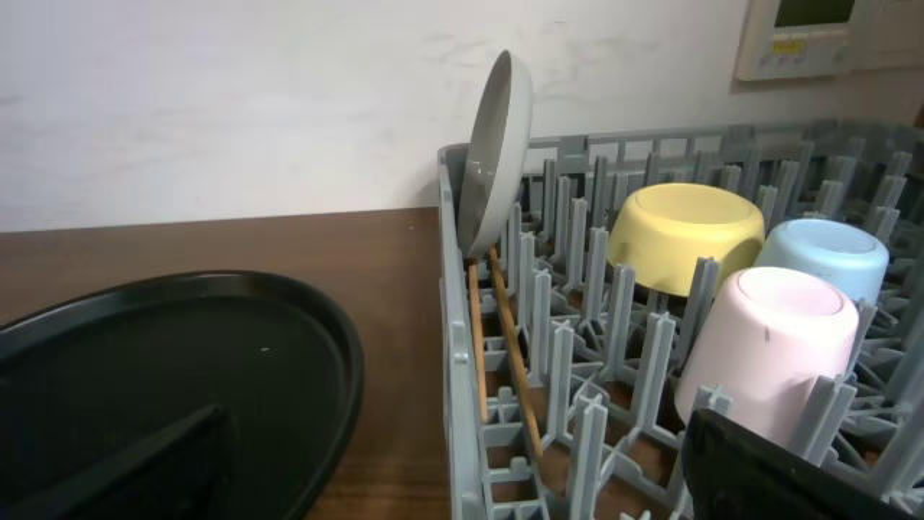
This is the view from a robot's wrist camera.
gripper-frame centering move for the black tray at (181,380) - Left 0.215 m; down 0.164 m
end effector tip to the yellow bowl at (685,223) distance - 0.288 m
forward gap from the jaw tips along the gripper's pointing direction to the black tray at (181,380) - 0.214 m
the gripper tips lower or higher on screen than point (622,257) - Lower
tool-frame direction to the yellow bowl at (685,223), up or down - Down
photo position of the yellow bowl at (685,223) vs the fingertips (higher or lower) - Higher
